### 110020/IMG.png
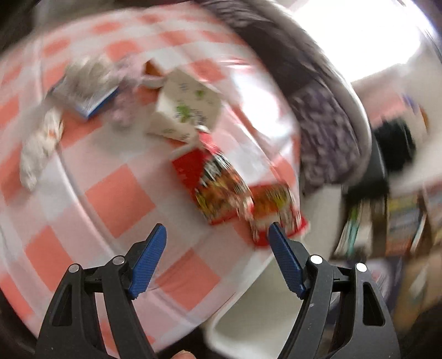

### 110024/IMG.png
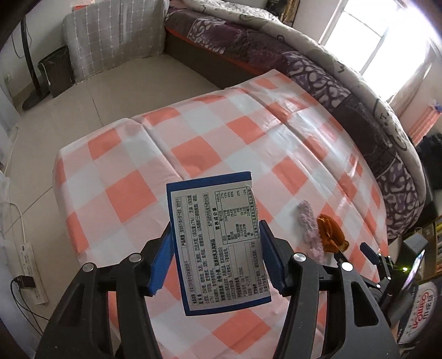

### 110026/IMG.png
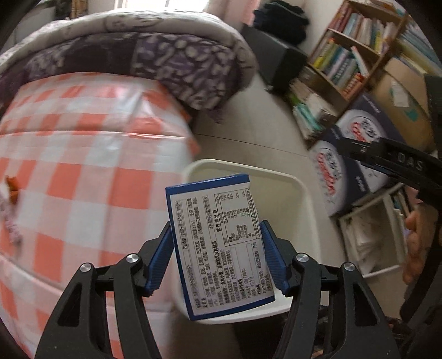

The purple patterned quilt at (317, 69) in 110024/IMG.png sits 17.2 inches from the camera.
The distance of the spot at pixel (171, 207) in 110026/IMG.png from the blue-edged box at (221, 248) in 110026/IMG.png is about 1.6 inches.
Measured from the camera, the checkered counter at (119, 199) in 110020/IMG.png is 6.0 inches away.
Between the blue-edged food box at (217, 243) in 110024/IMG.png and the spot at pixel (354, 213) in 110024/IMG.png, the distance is 13.5 inches.
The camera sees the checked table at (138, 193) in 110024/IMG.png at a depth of 8.1 inches.
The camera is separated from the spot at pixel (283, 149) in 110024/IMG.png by 11.7 inches.
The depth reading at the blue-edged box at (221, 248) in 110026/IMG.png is 3.8 inches.
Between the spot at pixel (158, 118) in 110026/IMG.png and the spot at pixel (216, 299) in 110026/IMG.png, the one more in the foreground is the spot at pixel (216, 299) in 110026/IMG.png.
